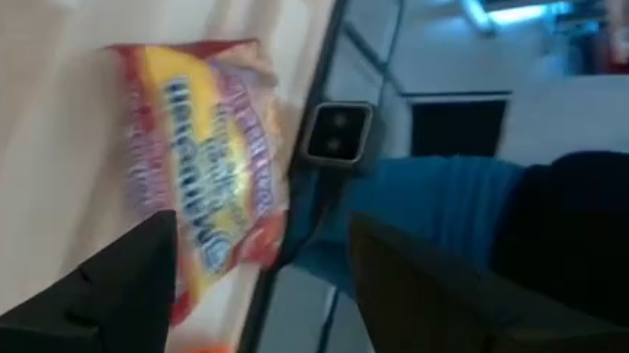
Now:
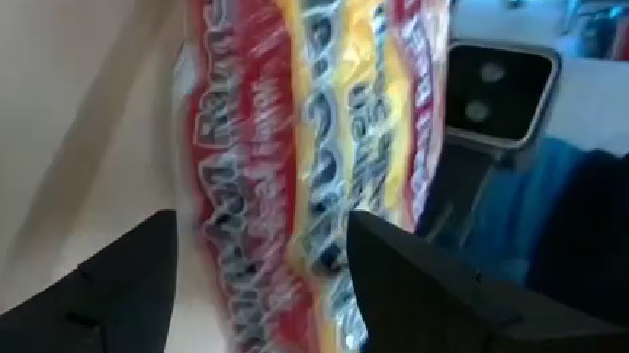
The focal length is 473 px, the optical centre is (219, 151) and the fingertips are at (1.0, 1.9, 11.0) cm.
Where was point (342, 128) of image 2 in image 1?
[200, 158]
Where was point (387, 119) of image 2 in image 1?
[232, 157]
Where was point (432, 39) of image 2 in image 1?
[265, 120]
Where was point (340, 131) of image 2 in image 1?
[199, 160]
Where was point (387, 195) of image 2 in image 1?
[237, 199]
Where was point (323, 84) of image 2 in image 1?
[184, 137]
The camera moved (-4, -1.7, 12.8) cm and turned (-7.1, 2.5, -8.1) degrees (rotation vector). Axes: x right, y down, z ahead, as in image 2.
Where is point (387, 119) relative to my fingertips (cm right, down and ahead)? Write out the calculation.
In image 1: (232, 157)
Lens distortion: small
Corrected for the turn = (232, 157) rotated by (7.1, -2.5, 8.1) degrees = (215, 99)
Parallax in x = 215 - 387 = -172 px
Pixels from centre = 215 - 219 = -4 px
Depth = (focal length · move right - pixels from centre · move ahead) / parallax = (473 · (-4) - (-4) · 12.8) / (-172) = (-1892 - (-51.2)) / (-172) = -1840.8 / (-172) = 10.7 cm
Right of the camera = (x - centre x) · depth / focal length = (387 - 219) · 10.7 / 473 = 3.8 cm
Down from the camera = (y - centre y) · depth / focal length = (119 - 151) · 10.7 / 473 = -0.7 cm
From the fingertips = (right, down, depth) - fingertips = (3.8, -0.7, 10.7) - (1.0, 1.9, 11.0) = (2.8, -2.6, -0.3) cm
Between the fingers? no
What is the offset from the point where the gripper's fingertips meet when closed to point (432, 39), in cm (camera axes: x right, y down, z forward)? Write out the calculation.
In image 1: (265, 120)
Lens distortion: small
Corrected for the turn = (265, 120) rotated by (7.1, -2.5, 8.1) degrees = (253, 66)
Parallax in x = 253 - 432 = -179 px
Pixels from centre = 253 - 219 = 34 px
Depth = (focal length · move right - pixels from centre · move ahead) / parallax = (473 · (-4) - 34 · 12.8) / (-179) = (-1892 - 435.2) / (-179) = -2327.2 / (-179) = 13.0 cm
Right of the camera = (x - centre x) · depth / focal length = (432 - 219) · 13.0 / 473 = 5.9 cm
Down from the camera = (y - centre y) · depth / focal length = (39 - 151) · 13.0 / 473 = -3.1 cm
From the fingertips = (right, down, depth) - fingertips = (5.9, -3.1, 13.0) - (1.0, 1.9, 11.0) = (4.9, -5.0, 2.0) cm
Between the fingers? no
